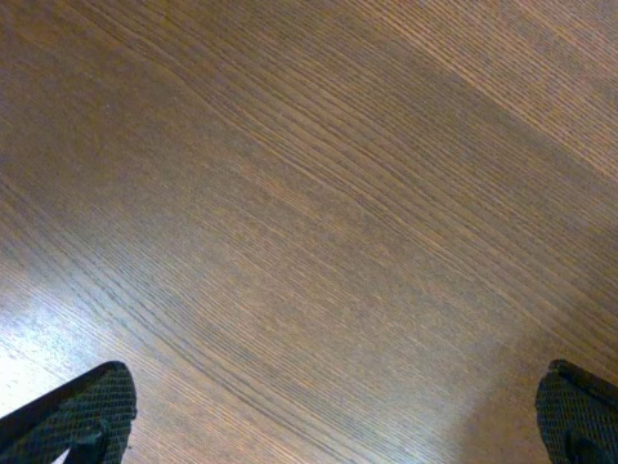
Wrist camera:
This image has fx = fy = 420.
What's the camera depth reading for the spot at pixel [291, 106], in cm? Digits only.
28.3
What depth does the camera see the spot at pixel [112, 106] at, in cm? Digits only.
30.3
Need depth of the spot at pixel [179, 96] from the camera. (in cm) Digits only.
29.5
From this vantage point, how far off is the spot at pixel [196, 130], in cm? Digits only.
29.5
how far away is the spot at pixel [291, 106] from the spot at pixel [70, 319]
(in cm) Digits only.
22.6
